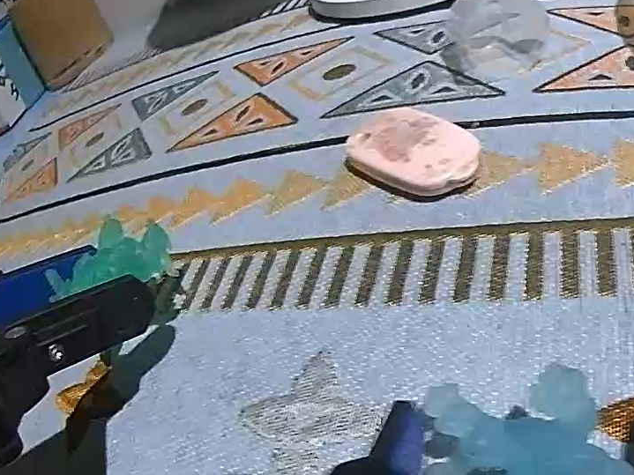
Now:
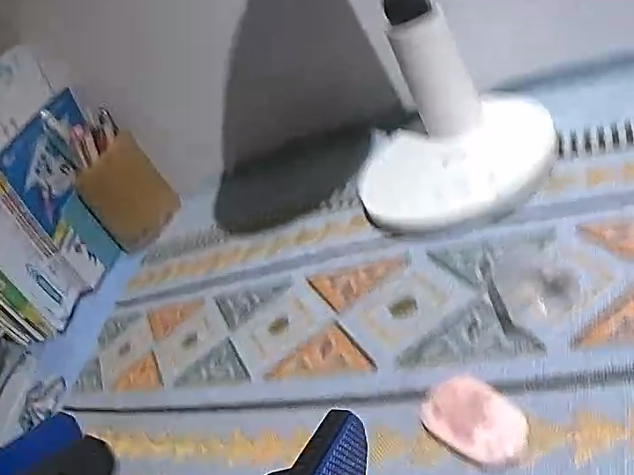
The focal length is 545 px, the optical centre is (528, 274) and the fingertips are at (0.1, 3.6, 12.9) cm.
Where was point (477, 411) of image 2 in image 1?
[418, 134]
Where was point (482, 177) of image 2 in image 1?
out of view
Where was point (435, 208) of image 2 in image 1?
out of view
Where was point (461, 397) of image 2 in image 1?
[400, 124]
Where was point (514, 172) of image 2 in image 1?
out of view
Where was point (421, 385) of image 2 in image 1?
[349, 129]
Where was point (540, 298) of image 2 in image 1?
[501, 55]
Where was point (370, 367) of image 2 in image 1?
[292, 122]
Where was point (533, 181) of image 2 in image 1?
out of view
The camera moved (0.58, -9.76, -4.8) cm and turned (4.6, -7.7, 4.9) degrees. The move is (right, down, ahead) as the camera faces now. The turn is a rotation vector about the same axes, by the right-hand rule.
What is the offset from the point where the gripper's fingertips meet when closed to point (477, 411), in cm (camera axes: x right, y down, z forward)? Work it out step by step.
Same point in image 1: (418, 134)
Lens distortion: small
Corrected for the turn = (418, 134) rotated by (-4.6, 7.7, -4.9) degrees = (485, 188)
Parallax in y = 188 - 411 = -223 px
Pixels from centre = 188 - 274 = -86 px
Depth = (focal length × move down - pixels from centre × move ahead) / parallax = (545 × (-9.76) - (-86) × (-4.8)) / (-223) = (-5319.2 - 412.8) / (-223) = -5732 / (-223) = 25.7 cm
Right of the camera ≈ -2.5 cm
Down from the camera ≈ 6.6 cm
From the fingertips = (right, down, depth) - fingertips = (-2.5, 6.6, 25.7) - (0.1, 3.6, 12.9) = (-2.6, 3.0, 12.8) cm
Between the fingers? no
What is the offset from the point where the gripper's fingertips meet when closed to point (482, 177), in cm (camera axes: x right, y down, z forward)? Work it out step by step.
Same point in image 1: out of view, so can't triangulate
Depth ≈ 36.9 cm
Right of the camera ≈ -3.2 cm
Down from the camera ≈ -6.7 cm
From the fingertips = (right, down, depth) - fingertips = (-3.2, -6.7, 36.9) - (0.1, 3.6, 12.9) = (-3.3, -10.3, 24.0) cm
Between the fingers? no
